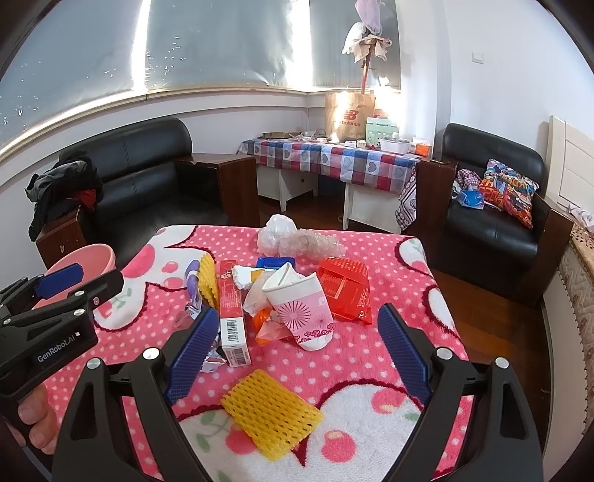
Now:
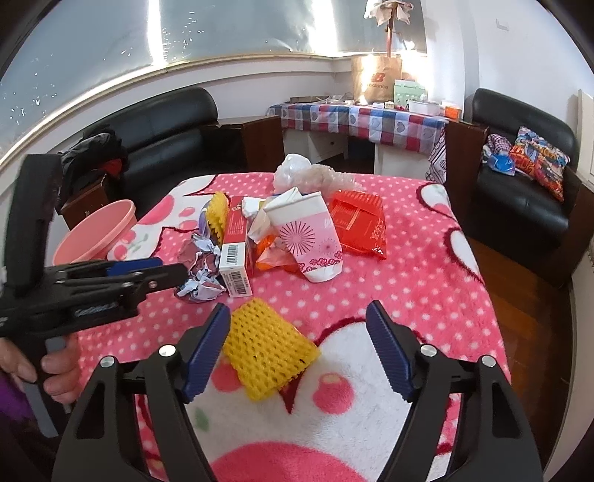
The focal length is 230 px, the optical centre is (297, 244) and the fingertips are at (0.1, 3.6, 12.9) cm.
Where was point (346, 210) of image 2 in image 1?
[333, 279]
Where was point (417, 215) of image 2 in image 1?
[397, 275]
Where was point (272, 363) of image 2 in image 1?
[283, 428]
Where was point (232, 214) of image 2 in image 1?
[223, 282]
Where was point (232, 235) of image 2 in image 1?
[228, 308]
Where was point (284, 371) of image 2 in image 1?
[295, 434]
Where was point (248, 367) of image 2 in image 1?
[262, 434]
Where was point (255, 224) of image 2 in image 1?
[250, 297]
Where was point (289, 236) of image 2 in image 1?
[286, 314]
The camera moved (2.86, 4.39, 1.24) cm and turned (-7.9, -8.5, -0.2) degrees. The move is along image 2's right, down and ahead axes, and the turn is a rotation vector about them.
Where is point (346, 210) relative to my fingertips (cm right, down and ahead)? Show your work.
Match in image 1: (333, 279)
Lens distortion: small
With the camera's turn undone = (333, 279) rotated by (7.9, 8.5, 0.2) degrees = (368, 248)
Disparity in y = 248 - 210 = 38 px
Pixels from centre = 248 - 244 = 4 px
Depth = (focal length * move down - pixels from centre * move ahead) / disparity = (230 * 4.39 - 4 * 1.24) / 38 = (1009.7 - 4.96) / 38 = 1004.74 / 38 = 26.4 cm
Right of the camera = (x - centre x) * depth / focal length = (346 - 297) * 26.4 / 230 = 5.6 cm
Down from the camera = (y - centre y) * depth / focal length = (210 - 244) * 26.4 / 230 = -3.9 cm
From the fingertips = (right, down, depth) - fingertips = (5.6, -3.9, 26.4) - (0.1, 3.6, 12.9) = (5.5, -7.5, 13.5) cm
Between the fingers? no
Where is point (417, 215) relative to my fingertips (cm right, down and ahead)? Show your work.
Match in image 1: (397, 275)
Lens distortion: too large to triangulate
Depth by eye ≈ 27.9 cm
Right of the camera ≈ 16.2 cm
Down from the camera ≈ -3.9 cm
From the fingertips = (right, down, depth) - fingertips = (16.2, -3.9, 27.9) - (0.1, 3.6, 12.9) = (16.1, -7.5, 15.0) cm
Between the fingers? no
